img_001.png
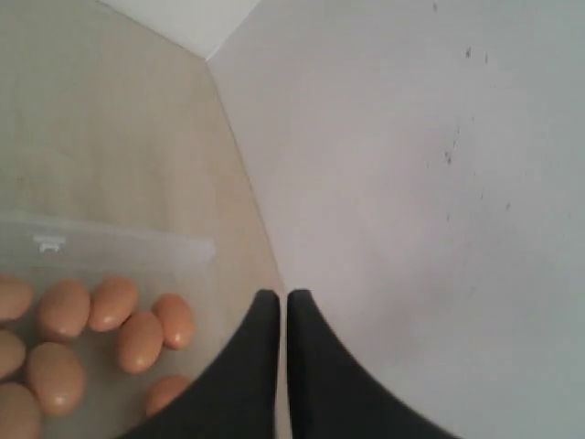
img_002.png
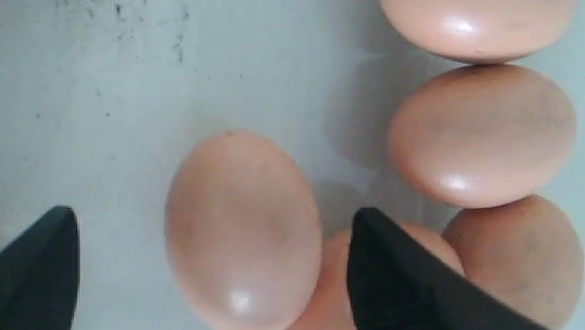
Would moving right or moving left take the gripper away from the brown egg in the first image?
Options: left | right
right
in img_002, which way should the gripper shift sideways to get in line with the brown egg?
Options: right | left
right
